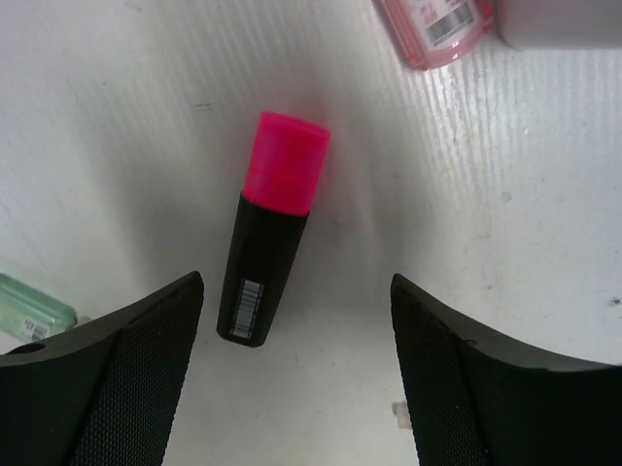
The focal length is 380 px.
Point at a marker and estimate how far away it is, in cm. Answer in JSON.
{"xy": [290, 149], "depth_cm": 13.1}
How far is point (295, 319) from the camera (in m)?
0.182
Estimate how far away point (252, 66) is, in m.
0.137
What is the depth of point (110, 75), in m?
0.143
